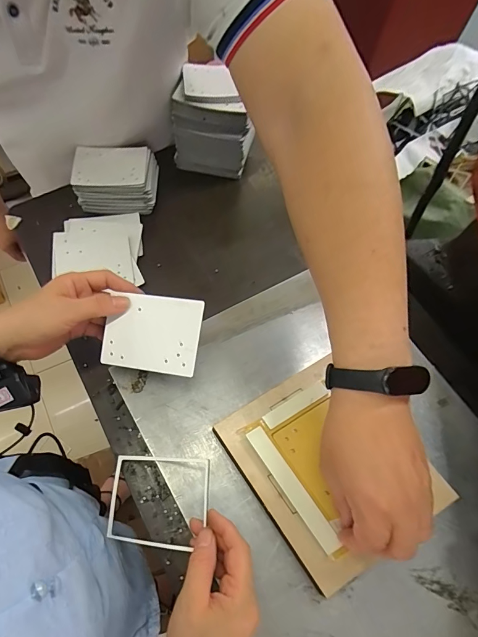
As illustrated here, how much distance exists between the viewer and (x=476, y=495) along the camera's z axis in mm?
373

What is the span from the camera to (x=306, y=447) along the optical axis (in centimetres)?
35.0

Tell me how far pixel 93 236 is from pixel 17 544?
0.409m

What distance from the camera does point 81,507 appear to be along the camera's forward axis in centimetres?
36.7

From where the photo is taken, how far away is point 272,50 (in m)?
0.352

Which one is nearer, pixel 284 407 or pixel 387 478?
pixel 387 478

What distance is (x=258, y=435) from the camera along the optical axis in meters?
0.347

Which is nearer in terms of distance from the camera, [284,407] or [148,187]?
[284,407]

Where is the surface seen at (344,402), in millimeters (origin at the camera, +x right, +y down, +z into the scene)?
(78, 69, 288)

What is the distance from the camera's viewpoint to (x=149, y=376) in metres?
0.390

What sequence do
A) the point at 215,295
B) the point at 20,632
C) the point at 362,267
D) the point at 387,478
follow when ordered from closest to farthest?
the point at 20,632
the point at 387,478
the point at 362,267
the point at 215,295

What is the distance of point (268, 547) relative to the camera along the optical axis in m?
0.319

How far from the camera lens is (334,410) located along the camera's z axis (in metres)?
0.290

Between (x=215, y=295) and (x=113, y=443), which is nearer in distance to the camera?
(x=113, y=443)

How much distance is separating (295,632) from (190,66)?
67.7 cm

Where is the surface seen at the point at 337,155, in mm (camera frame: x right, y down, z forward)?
(70, -119, 323)

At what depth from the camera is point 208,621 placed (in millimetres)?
230

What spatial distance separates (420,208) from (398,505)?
571mm

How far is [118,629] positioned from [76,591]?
12.8cm

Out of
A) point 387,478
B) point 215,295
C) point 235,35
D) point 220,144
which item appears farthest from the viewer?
point 220,144

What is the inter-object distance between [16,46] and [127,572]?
2.112 ft

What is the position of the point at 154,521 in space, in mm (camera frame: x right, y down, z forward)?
(-89, 215, 338)

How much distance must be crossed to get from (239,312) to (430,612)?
34.6 cm
